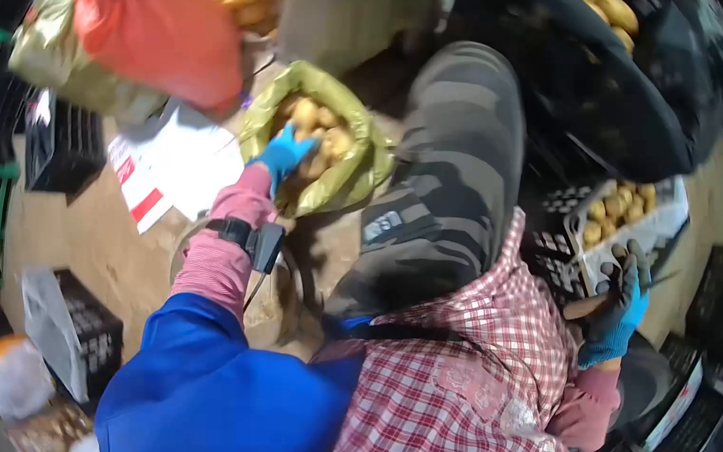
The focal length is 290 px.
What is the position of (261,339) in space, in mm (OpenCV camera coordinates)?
(-275, 320, 744)

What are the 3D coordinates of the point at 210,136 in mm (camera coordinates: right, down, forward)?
(-438, -266, 749)

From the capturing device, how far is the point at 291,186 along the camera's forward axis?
1.957ft

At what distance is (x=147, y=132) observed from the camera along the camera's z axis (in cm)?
75.4

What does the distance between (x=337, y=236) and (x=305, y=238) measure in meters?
0.087

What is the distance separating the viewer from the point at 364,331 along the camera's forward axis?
0.403 m

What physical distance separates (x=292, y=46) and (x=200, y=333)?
2.002 ft

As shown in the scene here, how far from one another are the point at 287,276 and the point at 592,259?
79.9 cm

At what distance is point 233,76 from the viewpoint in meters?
0.696

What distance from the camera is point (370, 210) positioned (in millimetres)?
366

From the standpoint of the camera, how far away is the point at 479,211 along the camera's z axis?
11.83 inches

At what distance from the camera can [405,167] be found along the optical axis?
0.313m

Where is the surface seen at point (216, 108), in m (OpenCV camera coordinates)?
(-0.418, -0.347, 0.732)

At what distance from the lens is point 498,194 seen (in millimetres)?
299

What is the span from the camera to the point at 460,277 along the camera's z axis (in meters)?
0.330

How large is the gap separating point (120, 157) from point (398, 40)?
1.000 metres

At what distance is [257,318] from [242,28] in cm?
81.9
